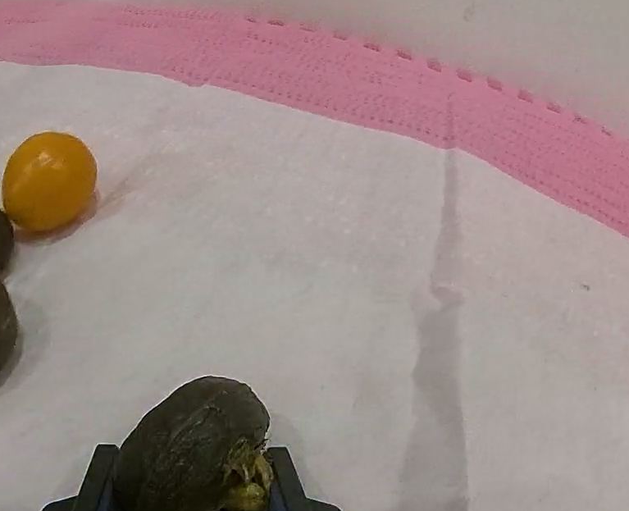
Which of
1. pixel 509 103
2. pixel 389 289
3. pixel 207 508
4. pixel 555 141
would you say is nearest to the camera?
pixel 207 508

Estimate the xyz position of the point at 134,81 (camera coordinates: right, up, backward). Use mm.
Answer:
(-102, 107, -277)

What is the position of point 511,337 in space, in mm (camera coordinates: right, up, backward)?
(76, -28, -181)

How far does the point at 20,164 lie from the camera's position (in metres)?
0.16

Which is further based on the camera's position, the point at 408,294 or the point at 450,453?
the point at 408,294

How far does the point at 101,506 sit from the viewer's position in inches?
3.20

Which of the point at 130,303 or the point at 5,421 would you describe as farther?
the point at 130,303

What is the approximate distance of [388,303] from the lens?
18.0 cm

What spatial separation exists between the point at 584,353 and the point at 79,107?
27.1cm

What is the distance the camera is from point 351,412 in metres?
0.14

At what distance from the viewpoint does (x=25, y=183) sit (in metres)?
0.16

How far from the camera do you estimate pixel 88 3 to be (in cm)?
39.9

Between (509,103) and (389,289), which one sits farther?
(509,103)

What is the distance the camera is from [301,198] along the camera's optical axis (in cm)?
21.6

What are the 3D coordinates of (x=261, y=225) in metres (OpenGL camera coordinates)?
(-0.020, 0.011, -0.197)

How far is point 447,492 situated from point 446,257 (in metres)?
0.10

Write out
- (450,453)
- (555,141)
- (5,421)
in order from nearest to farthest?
(5,421), (450,453), (555,141)

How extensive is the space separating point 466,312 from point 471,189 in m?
0.09

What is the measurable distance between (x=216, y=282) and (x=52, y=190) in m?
0.07

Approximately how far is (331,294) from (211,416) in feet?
0.29

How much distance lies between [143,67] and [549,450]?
0.978ft

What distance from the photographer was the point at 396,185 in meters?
0.24

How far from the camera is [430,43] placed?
0.38 m
